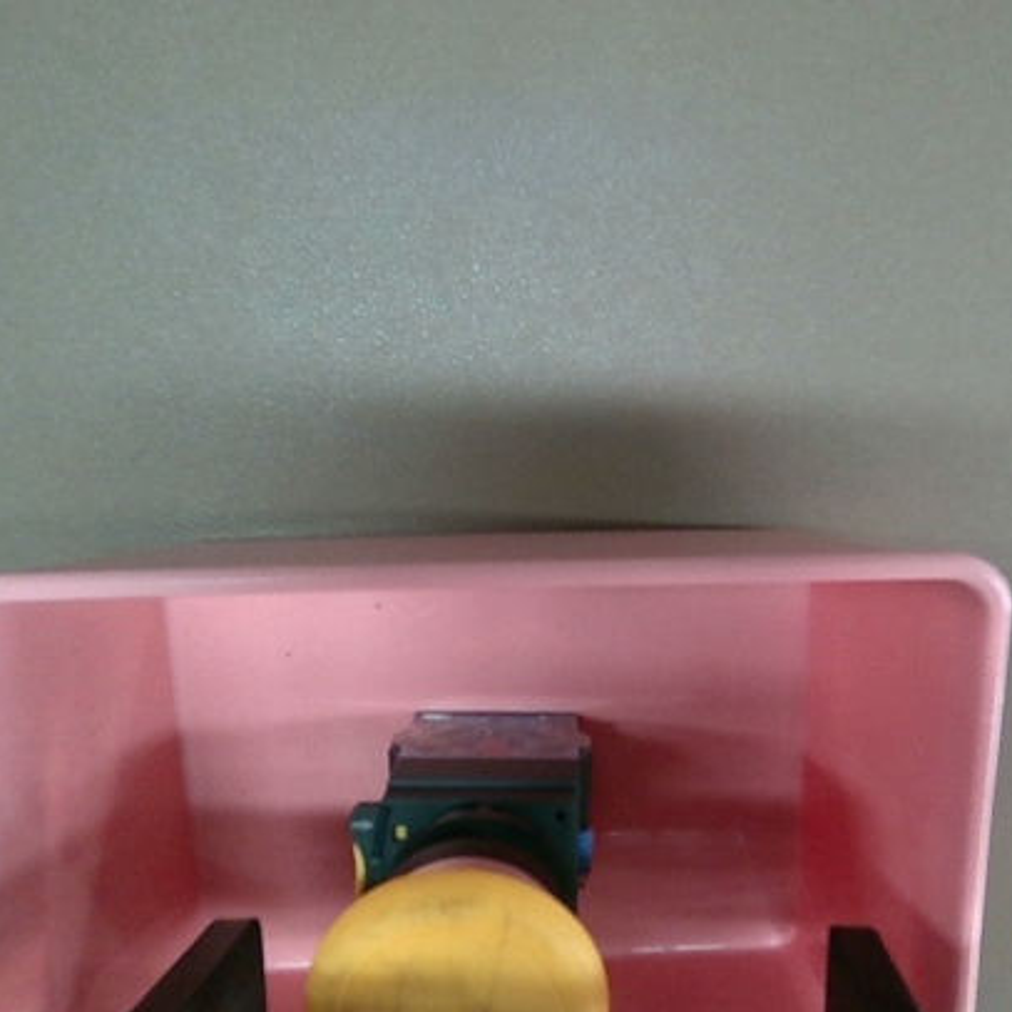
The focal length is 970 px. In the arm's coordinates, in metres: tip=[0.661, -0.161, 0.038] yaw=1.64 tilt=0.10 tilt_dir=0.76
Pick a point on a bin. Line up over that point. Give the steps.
Bin: at (441, 568)
Going straight down, the gripper lands at: (554, 950)
Offset right in the picture ≈ -0.013 m
Offset up in the picture ≈ 0.070 m
Picture right, in the arm's axes = (cos(yaw), sin(yaw)) = (cos(1.64), sin(1.64)) = (-0.069, 0.998)
Picture up, in the arm's axes = (-sin(yaw), cos(yaw)) = (-0.998, -0.069)
Move = offset right * picture right + offset up * picture up = -0.013 * (-0.069, 0.998) + 0.070 * (-0.998, -0.069) = (-0.069, -0.018) m
New position = tip + move = (0.661, -0.161) + (-0.069, -0.018) = (0.592, -0.179) m
Distance to move = sqrt((-0.069)^2 + (-0.018)^2) = 0.071 m
Lined up already (within 0.02 m)? 0.071 >= 0.02, so no
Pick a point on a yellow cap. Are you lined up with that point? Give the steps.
Yellow cap: at (458, 1008)
Going straight down, the gripper lands at: (554, 950)
Offset right in the picture ≈ -0.012 m
Offset up in the picture ≈ 0.018 m, after correcting for the viewing angle (in raw pixels, the point is below the landing spot)
Picture right, in the arm's axes = (cos(yaw), sin(yaw)) = (cos(1.64), sin(1.64)) = (-0.069, 0.998)
Picture up, in the arm's axes = (-sin(yaw), cos(yaw)) = (-0.998, -0.069)
Move = offset right * picture right + offset up * picture up = -0.012 * (-0.069, 0.998) + 0.018 * (-0.998, -0.069) = (-0.017, -0.013) m
New position = tip + move = (0.661, -0.161) + (-0.017, -0.013) = (0.644, -0.174) m
Distance to move = sqrt((-0.017)^2 + (-0.013)^2) = 0.021 m
Lined up (within 0.02 m)? 0.021 >= 0.02, so no
